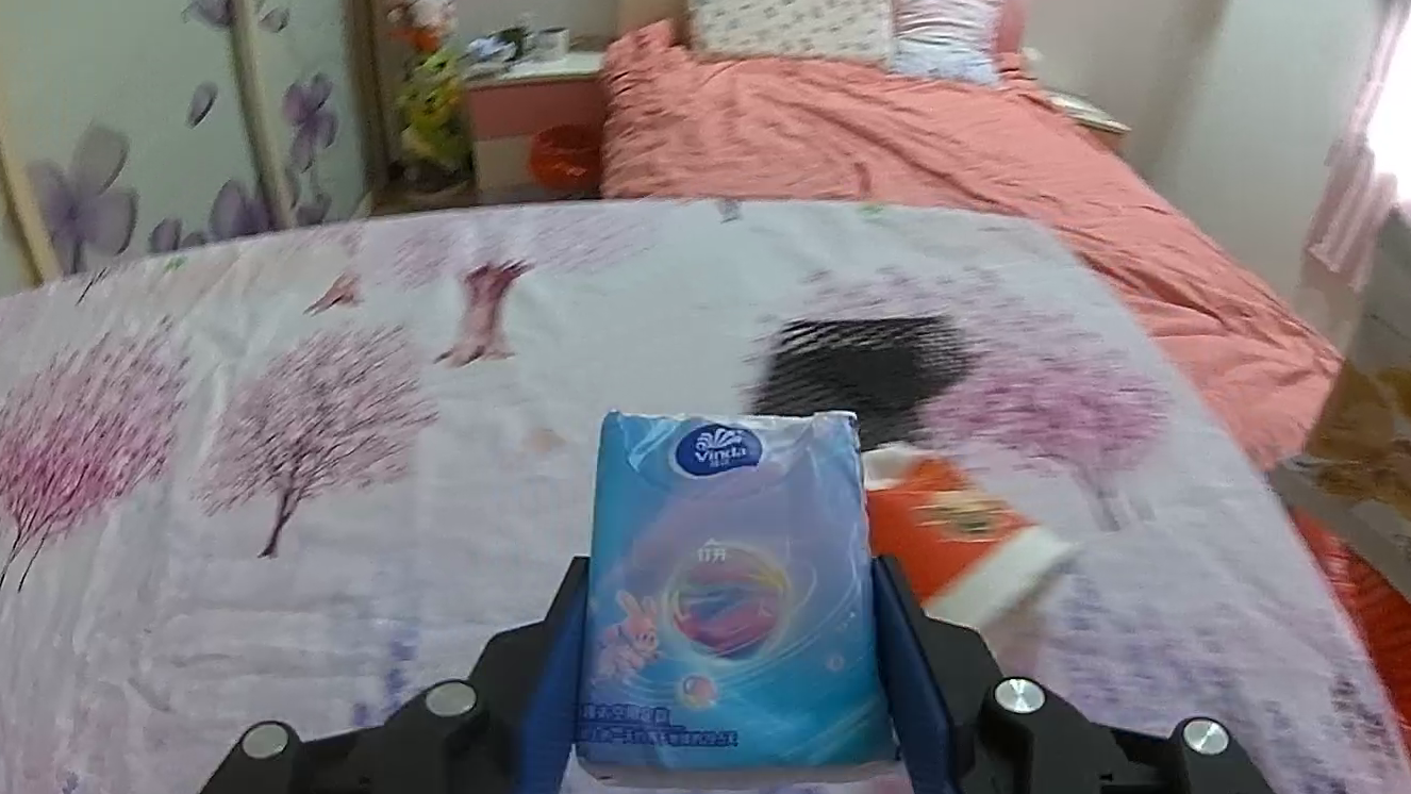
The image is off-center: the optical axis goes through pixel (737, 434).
Camera-frame coordinates of the blue tissue pack (x right, y down, z forward), in centimeters? [-0.1, 3.5, 10.1]
